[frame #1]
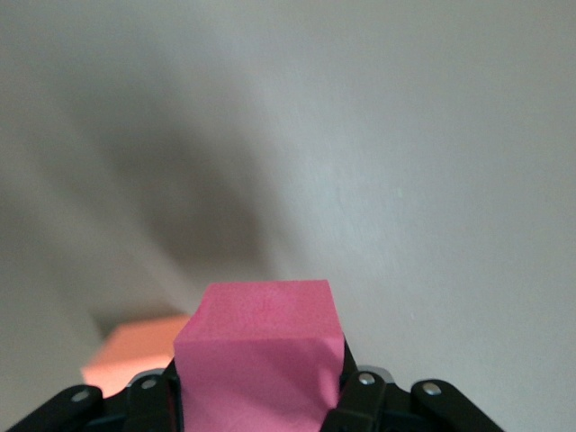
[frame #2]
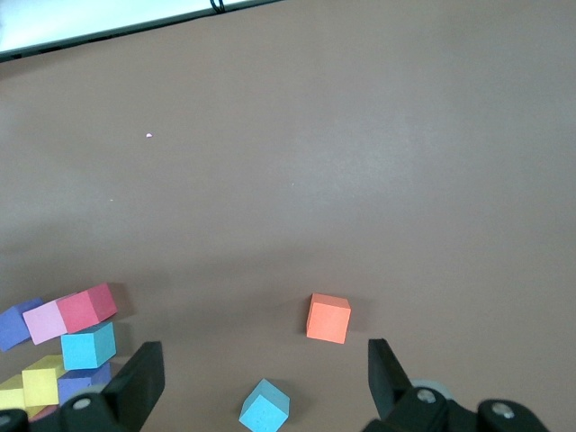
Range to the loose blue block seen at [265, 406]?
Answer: 57.5 cm
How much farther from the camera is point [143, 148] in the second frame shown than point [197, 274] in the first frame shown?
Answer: 35.1 cm
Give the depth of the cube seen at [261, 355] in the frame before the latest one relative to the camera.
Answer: 11.2 cm
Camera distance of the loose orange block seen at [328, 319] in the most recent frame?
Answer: 56.3 cm
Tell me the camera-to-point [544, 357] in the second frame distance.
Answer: 60.5 cm
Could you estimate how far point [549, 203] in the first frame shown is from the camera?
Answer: 27.9 cm
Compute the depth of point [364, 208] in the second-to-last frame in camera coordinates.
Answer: 27.1 cm
